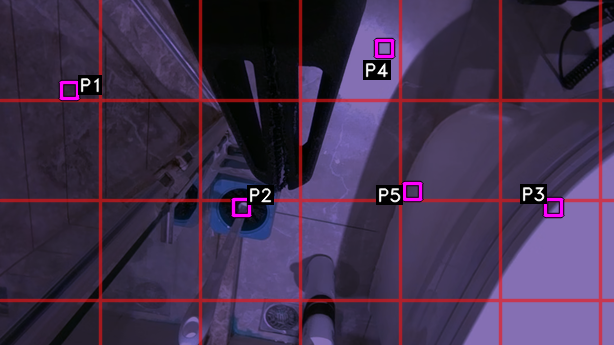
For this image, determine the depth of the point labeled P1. Roughly 708 mm.
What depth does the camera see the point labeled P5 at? Roughly 766 mm.
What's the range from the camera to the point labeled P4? Roughly 665 mm.
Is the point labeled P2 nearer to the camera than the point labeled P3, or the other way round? The point labeled P3.
